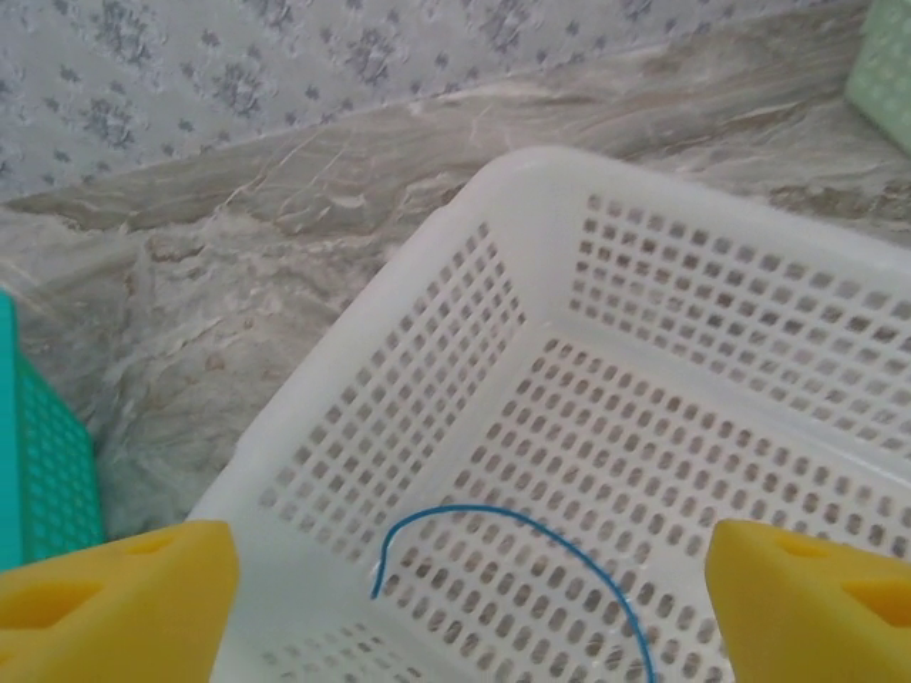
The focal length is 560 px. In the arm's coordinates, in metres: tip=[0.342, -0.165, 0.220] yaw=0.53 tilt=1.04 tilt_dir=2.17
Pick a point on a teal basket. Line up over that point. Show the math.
Teal basket: pixel (49, 483)
Going straight down, the gripper lands at: (526, 652)
Error right in the picture ≈ -0.223 m
Error up in the picture ≈ 0.069 m
Picture right, in the arm's axes = (cos(yaw), sin(yaw)) = (cos(0.53), sin(0.53)) = (0.863, 0.506)
Picture up, in the arm's axes = (-sin(yaw), cos(yaw)) = (-0.506, 0.863)
Move = error right * picture right + error up * picture up = -0.223 * (0.863, 0.506) + 0.069 * (-0.506, 0.863) = (-0.227, -0.053) m
Target = tip + move = (0.342, -0.165) + (-0.227, -0.053) = (0.115, -0.218) m
Distance to move = sqrt((-0.227)^2 + (-0.053)^2) = 0.233 m
Already lined up (within 0.02 m)? 0.233 >= 0.02, so no
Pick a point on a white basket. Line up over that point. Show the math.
White basket: pixel (618, 352)
Going straight down, the gripper lands at: (526, 652)
Error right in the picture ≈ 0.062 m
Error up in the picture ≈ 0.150 m
Picture right, in the arm's axes = (cos(yaw), sin(yaw)) = (cos(0.53), sin(0.53)) = (0.863, 0.506)
Picture up, in the arm's axes = (-sin(yaw), cos(yaw)) = (-0.506, 0.863)
Move = error right * picture right + error up * picture up = 0.062 * (0.863, 0.506) + 0.150 * (-0.506, 0.863) = (-0.022, 0.161) m
Target = tip + move = (0.342, -0.165) + (-0.022, 0.161) = (0.320, -0.004) m
Distance to move = sqrt((-0.022)^2 + 0.161^2) = 0.162 m
Already lined up (within 0.02 m)? 0.162 >= 0.02, so no
